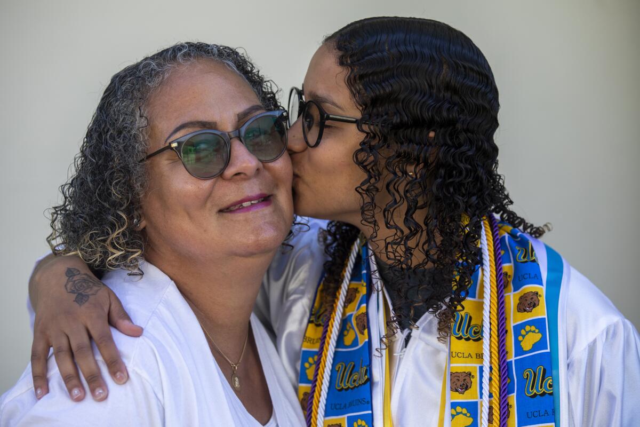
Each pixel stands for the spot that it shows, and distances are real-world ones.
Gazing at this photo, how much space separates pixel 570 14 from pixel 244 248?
3.24 metres

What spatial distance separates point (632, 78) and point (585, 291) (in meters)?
2.61

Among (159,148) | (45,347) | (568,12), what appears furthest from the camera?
(568,12)

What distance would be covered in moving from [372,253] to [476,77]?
2.92 ft

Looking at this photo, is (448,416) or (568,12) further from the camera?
(568,12)

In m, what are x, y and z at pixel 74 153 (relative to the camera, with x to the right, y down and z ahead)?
(-1.71, -0.42, 4.18)

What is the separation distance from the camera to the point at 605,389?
87.3 inches

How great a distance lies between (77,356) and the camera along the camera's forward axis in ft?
6.10

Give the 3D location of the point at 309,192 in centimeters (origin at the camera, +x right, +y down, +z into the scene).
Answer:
(-5, -9, 263)

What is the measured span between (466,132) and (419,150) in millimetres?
213

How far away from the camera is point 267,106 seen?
282 cm

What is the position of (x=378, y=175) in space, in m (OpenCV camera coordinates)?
(0.24, -0.16, 2.47)

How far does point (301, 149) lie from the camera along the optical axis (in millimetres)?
2609

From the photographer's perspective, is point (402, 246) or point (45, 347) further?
point (402, 246)

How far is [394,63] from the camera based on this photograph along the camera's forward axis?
2420 mm

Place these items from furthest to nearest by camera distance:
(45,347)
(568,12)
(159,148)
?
(568,12), (159,148), (45,347)

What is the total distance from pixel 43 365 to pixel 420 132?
5.29ft

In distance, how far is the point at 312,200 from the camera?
2639 mm

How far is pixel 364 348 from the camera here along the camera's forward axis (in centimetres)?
263

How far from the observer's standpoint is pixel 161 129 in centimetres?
230

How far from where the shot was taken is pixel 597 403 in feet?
7.34

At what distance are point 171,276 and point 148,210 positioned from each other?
284 millimetres
